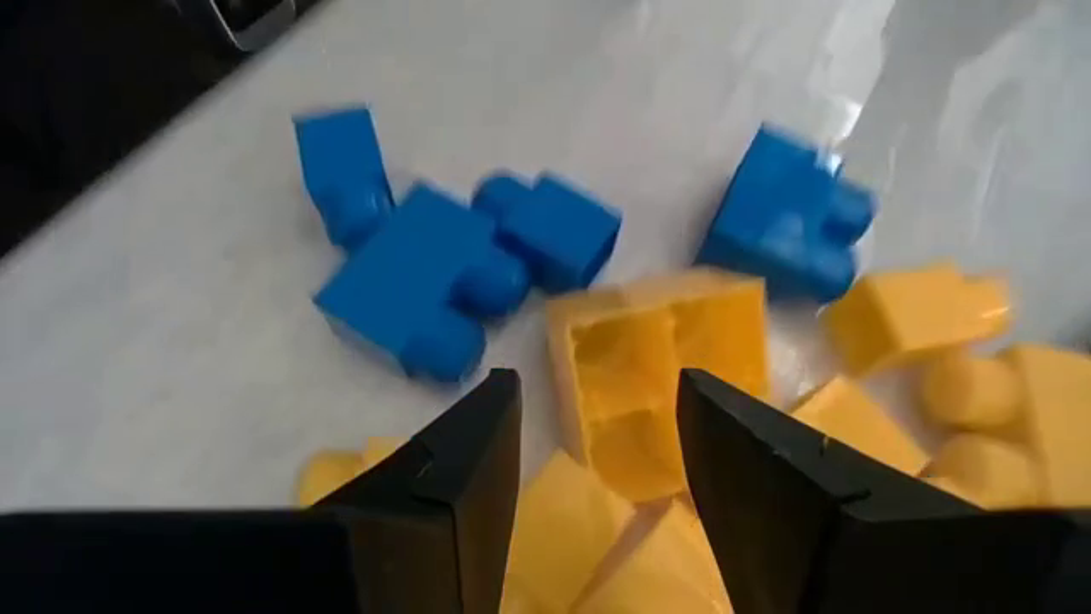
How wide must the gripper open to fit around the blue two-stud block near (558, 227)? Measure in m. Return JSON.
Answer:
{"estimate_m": 0.035}
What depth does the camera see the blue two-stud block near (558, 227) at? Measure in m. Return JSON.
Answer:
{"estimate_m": 0.212}
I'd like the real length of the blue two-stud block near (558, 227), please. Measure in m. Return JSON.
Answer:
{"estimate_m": 0.059}
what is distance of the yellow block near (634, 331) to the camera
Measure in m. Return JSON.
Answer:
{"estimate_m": 0.171}
